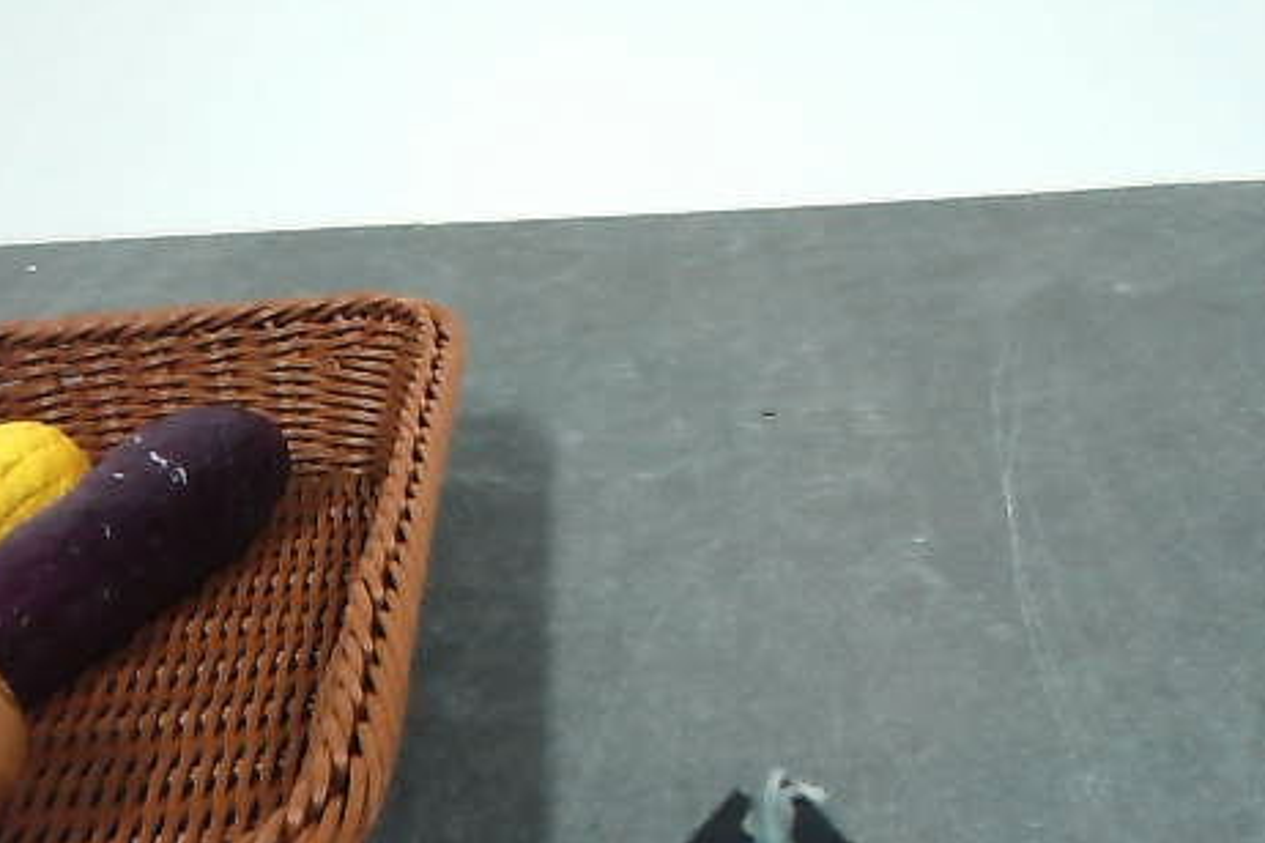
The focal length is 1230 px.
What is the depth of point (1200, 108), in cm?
70.7
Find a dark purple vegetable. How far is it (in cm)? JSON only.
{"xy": [184, 494], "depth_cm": 34.6}
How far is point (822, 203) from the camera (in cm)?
71.9
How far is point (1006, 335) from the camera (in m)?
0.549
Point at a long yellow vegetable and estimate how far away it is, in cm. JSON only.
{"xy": [1, 474], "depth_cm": 34.9}
